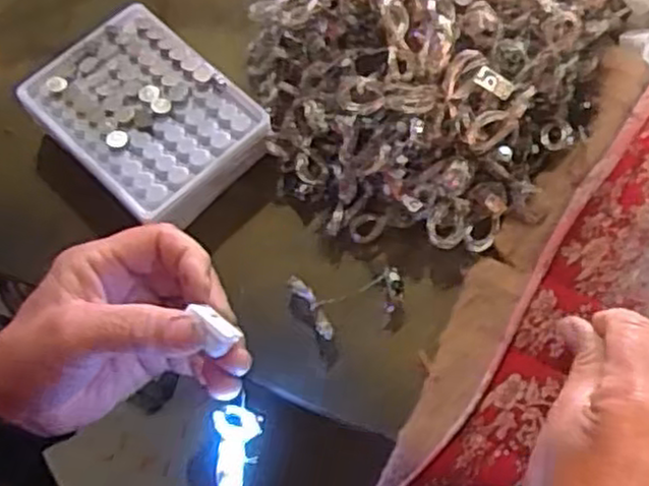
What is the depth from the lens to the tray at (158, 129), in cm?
44.4
